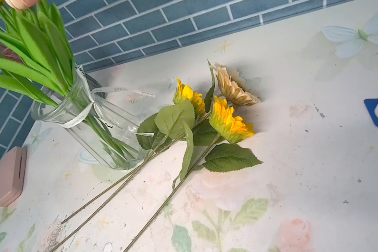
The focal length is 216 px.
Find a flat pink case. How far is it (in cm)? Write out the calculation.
Location: (11, 177)
Edge pixels: (6, 206), (16, 146)
Size in the image = sqrt((16 - 6)**2 + (206 - 146)**2) = 61 px
True size ~ 15.9 cm
Depth = focal length * true size / size in the image = 216 * 15.9 / 61 = 56.3 cm
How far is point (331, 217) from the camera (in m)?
0.270
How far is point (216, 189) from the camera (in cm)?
35.0
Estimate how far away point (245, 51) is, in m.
0.461
